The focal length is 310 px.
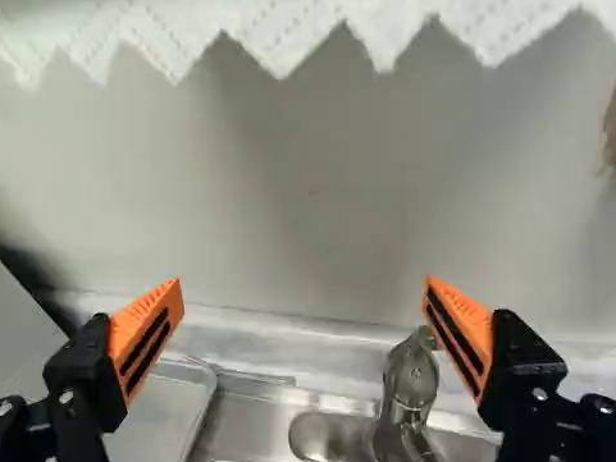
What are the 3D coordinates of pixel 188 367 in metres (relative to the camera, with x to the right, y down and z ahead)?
(-0.178, 0.203, 0.463)

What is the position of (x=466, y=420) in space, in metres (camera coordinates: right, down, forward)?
(0.202, 0.241, 0.408)

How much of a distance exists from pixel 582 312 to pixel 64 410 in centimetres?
46.0

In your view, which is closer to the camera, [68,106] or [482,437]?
[68,106]

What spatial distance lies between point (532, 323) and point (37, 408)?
449 mm

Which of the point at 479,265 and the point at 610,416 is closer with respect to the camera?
the point at 610,416

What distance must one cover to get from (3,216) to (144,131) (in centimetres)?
30.6

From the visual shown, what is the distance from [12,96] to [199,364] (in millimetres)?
401

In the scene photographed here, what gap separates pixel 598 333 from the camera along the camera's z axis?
1.200ft

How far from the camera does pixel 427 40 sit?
209 millimetres

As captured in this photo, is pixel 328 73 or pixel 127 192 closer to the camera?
pixel 328 73

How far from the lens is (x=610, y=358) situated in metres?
0.366

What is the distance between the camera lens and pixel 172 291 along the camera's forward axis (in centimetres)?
16.9

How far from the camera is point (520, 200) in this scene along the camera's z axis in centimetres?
27.7

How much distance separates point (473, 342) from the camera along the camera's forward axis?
131 millimetres

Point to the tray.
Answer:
(154, 439)

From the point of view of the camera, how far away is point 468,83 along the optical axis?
0.224 metres

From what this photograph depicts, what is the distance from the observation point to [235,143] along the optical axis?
11.27 inches
